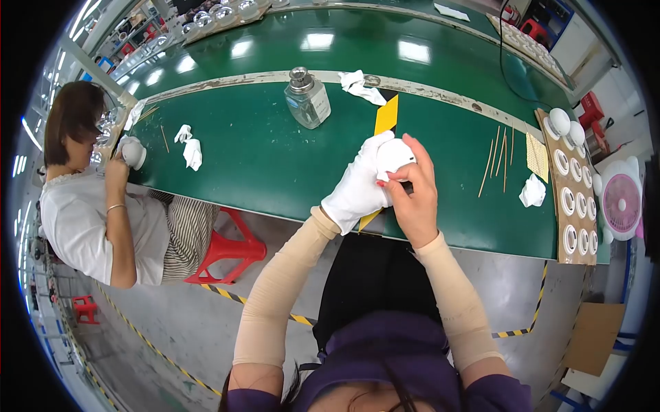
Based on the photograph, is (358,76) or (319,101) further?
(358,76)

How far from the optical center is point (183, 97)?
0.45m

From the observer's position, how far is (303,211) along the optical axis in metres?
0.35

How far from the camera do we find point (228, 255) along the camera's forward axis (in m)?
0.88

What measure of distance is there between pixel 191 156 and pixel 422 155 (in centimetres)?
46.0

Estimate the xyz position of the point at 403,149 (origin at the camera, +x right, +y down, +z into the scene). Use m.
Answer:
(0.089, -0.080, 0.271)

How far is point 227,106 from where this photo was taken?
0.42 m

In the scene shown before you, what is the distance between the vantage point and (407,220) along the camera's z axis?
0.26 metres

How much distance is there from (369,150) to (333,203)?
0.09 m

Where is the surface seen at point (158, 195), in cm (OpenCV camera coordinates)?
(-71.7, -5.5, 62.2)

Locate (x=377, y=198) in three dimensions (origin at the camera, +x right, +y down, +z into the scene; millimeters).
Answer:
(54, -15, 287)

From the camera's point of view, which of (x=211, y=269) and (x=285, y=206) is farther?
(x=211, y=269)

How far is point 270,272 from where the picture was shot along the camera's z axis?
0.940 ft

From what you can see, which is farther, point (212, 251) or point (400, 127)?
point (212, 251)

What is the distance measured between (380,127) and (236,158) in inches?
11.14

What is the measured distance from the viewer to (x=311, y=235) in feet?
0.95

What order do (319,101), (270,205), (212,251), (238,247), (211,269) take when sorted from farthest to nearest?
1. (211,269)
2. (238,247)
3. (212,251)
4. (270,205)
5. (319,101)

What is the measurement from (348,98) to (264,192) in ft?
0.80

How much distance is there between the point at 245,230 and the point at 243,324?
2.528ft

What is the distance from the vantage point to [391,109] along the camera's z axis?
372mm

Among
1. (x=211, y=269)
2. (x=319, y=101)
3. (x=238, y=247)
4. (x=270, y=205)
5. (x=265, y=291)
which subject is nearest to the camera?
(x=265, y=291)

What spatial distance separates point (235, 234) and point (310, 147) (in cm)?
103.4

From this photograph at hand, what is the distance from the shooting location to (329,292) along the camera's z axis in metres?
0.51
